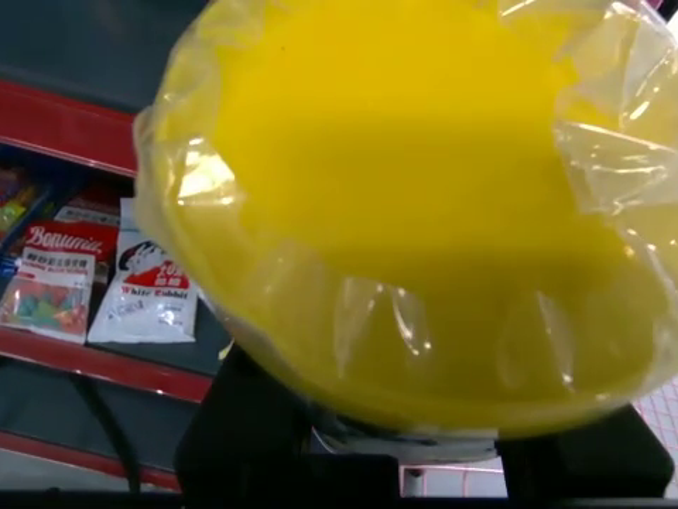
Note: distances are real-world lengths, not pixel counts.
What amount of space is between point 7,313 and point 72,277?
0.295 ft

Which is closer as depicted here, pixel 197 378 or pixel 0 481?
pixel 197 378

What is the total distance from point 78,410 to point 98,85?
832mm

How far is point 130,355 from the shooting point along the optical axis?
628 mm

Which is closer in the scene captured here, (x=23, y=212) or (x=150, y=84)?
(x=150, y=84)

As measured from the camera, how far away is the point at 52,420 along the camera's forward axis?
3.023 feet

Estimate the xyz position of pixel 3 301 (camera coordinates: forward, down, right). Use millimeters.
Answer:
(634, 64, -449)

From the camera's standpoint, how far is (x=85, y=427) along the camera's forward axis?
92.3cm

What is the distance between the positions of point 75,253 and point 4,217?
0.136m

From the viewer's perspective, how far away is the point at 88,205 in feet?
2.409

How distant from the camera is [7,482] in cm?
90.8

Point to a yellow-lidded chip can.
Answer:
(442, 211)

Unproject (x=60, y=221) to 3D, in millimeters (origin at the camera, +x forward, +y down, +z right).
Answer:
(699, -49, -413)

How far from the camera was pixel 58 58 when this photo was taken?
32.7 cm

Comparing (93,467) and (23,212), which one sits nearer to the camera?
(23,212)

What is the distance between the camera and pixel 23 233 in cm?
69.8

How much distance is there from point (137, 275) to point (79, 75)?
384mm

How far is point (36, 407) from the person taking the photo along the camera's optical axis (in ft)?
3.051
